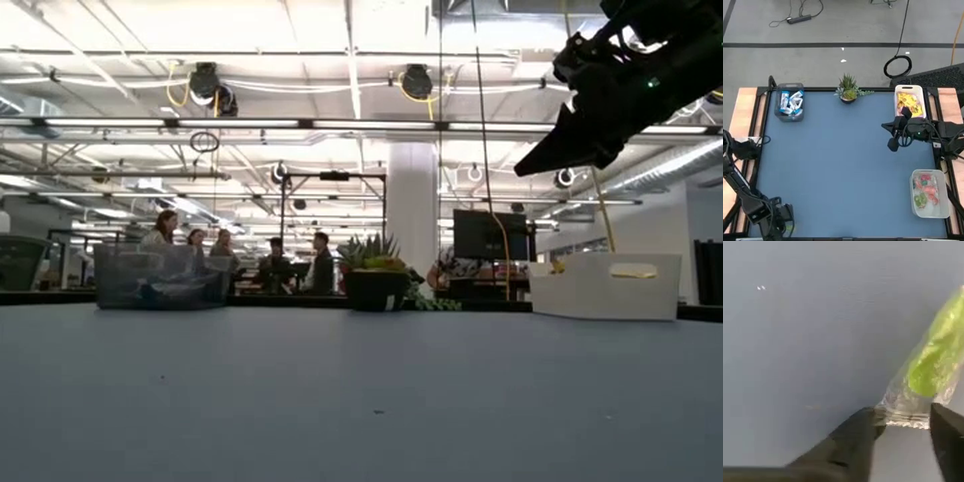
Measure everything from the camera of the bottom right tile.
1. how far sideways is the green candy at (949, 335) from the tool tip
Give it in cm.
Right 2.0 cm
